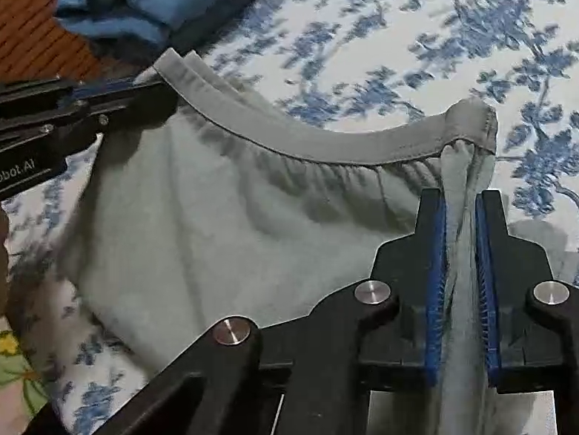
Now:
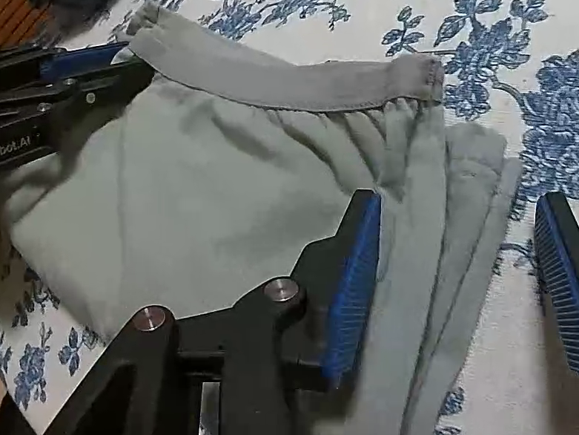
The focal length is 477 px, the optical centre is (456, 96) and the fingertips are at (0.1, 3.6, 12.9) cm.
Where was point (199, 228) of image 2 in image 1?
[268, 278]
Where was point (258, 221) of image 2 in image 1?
[324, 273]
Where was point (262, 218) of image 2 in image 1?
[329, 271]
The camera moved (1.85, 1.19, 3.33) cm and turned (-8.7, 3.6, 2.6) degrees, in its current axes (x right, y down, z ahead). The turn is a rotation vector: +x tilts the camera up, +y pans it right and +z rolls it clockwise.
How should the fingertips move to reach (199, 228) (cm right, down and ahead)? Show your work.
In image 1: (268, 278)
Lens distortion: too large to triangulate
Depth ≈ 14.6 cm
Right of the camera ≈ -9.1 cm
Down from the camera ≈ 4.7 cm
Offset = (right, down, depth) - fingertips = (-9.1, 4.7, 14.6) - (0.1, 3.6, 12.9) = (-9.2, 1.1, 1.7) cm
Between the fingers? no
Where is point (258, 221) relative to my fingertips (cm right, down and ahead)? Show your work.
In image 1: (324, 273)
Lens distortion: too large to triangulate
Depth ≈ 14.6 cm
Right of the camera ≈ -6.6 cm
Down from the camera ≈ 4.2 cm
Offset = (right, down, depth) - fingertips = (-6.6, 4.2, 14.6) - (0.1, 3.6, 12.9) = (-6.7, 0.6, 1.7) cm
Between the fingers? no
